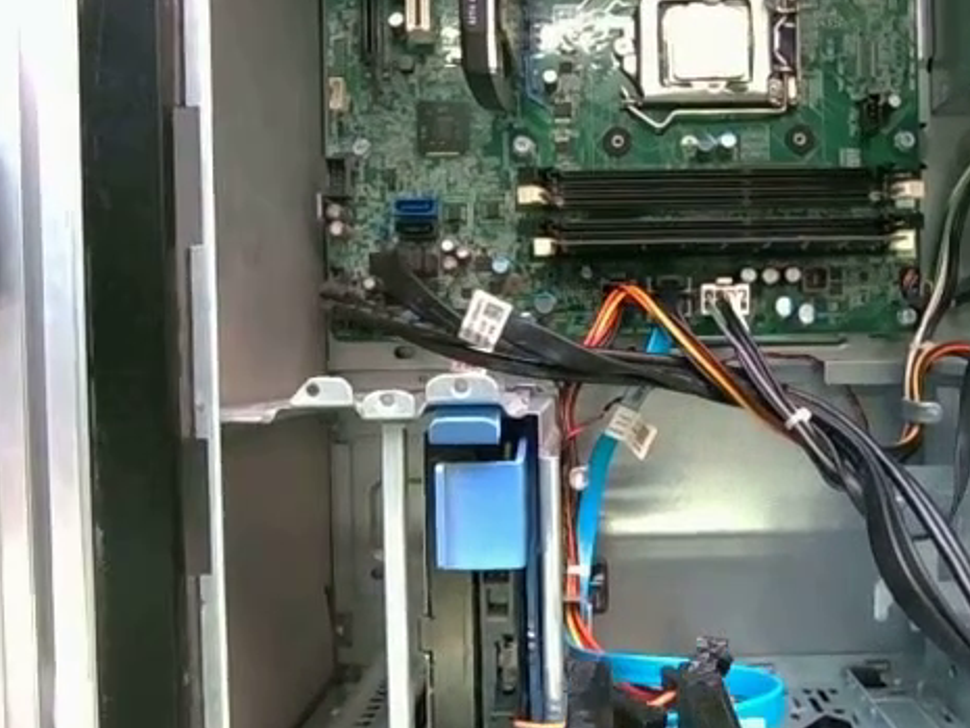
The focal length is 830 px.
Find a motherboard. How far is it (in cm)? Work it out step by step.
Position in the image: (612, 69)
Edge pixels: (326, 100), (918, 100)
Apparent size = 918 - 326 = 592 px
Real size: about 24.4 cm
Distance from the camera = focal length * real size / apparent size = 830 * 24.4 / 592 = 34.2 cm
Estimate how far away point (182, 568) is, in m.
0.188
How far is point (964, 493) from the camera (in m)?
0.284
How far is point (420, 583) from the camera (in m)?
0.209
